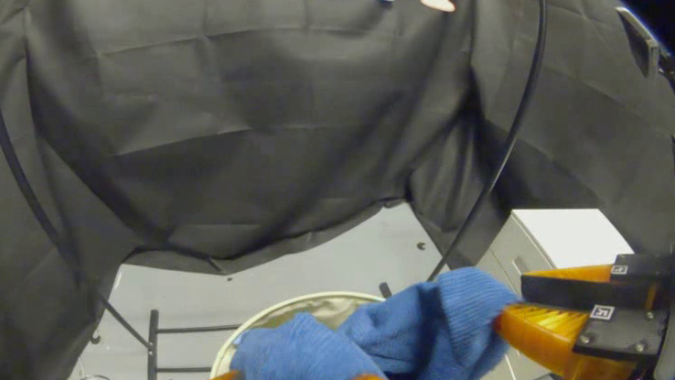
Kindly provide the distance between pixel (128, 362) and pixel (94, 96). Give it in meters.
1.034
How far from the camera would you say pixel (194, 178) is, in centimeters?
80.7
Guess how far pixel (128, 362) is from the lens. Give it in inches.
26.8
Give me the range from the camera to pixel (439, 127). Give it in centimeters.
96.2
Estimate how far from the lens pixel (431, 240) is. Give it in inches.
47.0
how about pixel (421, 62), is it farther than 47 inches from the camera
no
